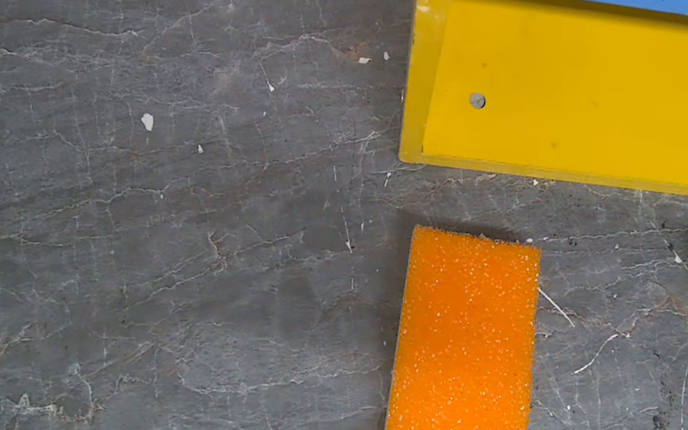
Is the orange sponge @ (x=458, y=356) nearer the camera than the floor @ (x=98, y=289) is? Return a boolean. True
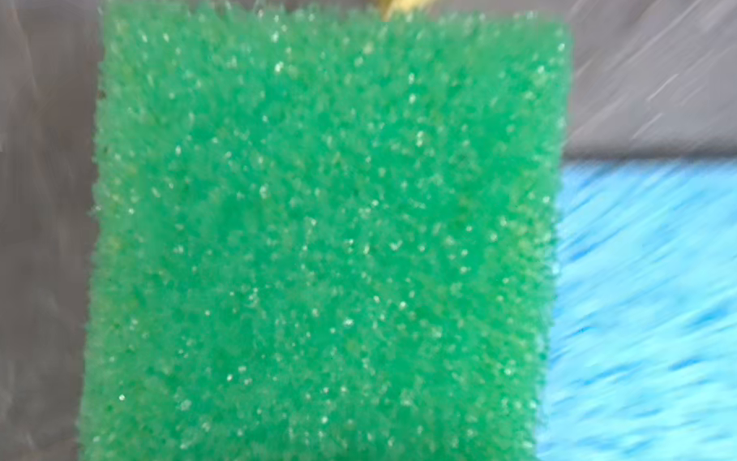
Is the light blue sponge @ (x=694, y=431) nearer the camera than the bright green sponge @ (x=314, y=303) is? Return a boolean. False
